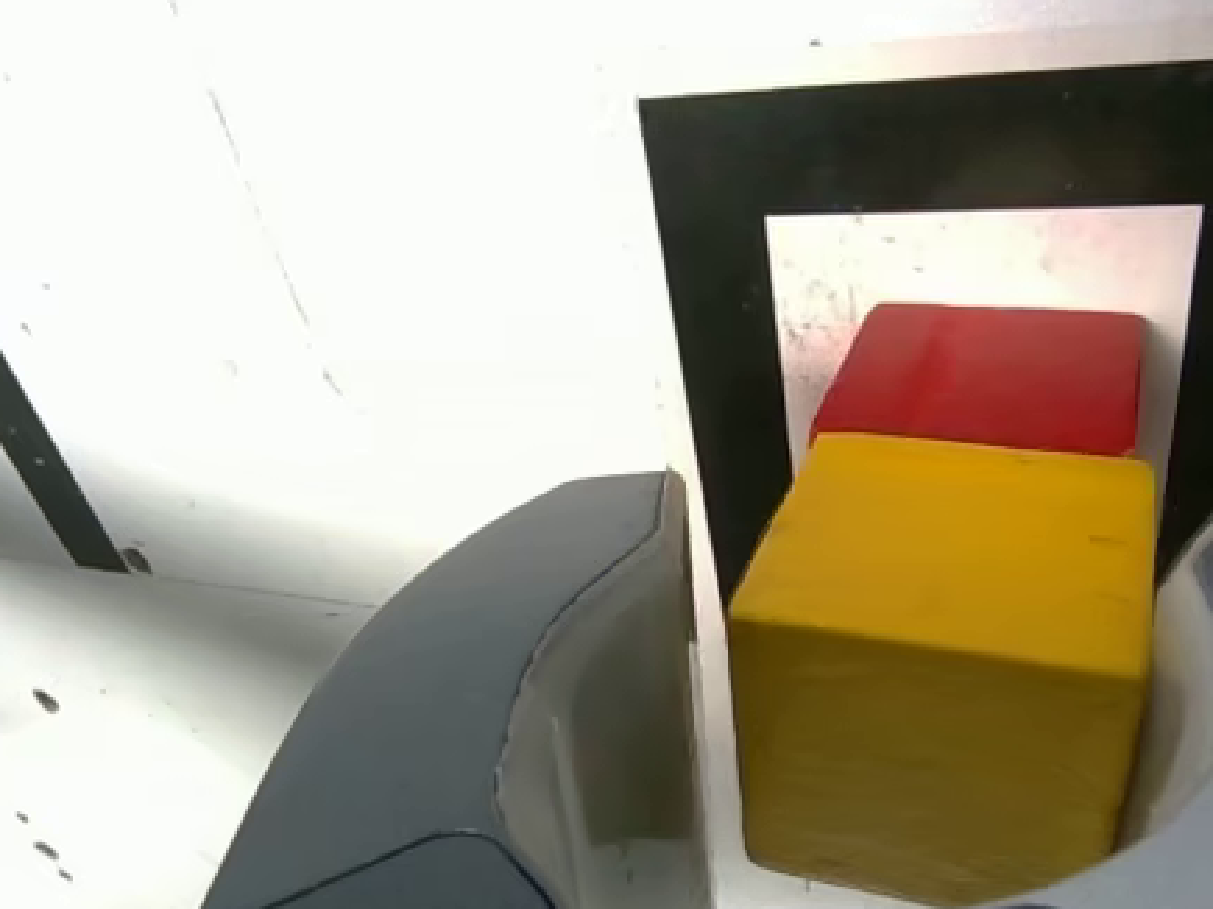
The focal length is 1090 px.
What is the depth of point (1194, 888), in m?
0.062
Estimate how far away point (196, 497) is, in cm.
26.0
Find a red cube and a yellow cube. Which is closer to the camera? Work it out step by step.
Red cube: pixel (991, 377), depth ≈ 14.6 cm
Yellow cube: pixel (949, 662), depth ≈ 10.0 cm
Compare the depths: 10.0 < 14.6
Closer to the camera: yellow cube
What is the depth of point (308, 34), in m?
0.175
